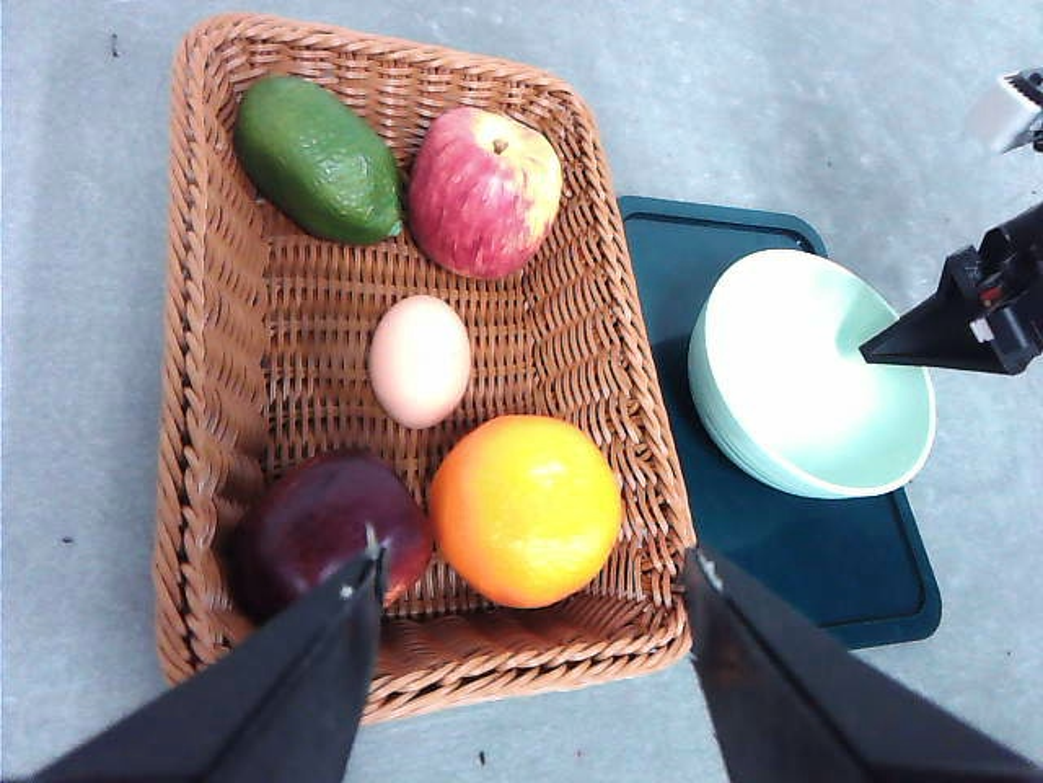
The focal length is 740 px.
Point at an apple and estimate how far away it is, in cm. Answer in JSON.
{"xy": [486, 172], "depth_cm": 32.2}
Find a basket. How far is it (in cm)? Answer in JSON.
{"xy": [272, 305], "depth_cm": 33.8}
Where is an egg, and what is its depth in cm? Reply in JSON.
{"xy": [418, 349], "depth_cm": 31.2}
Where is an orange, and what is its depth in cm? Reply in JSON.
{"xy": [527, 506], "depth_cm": 27.8}
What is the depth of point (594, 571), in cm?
28.9
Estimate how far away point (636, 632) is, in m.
0.286
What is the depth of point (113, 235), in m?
0.337
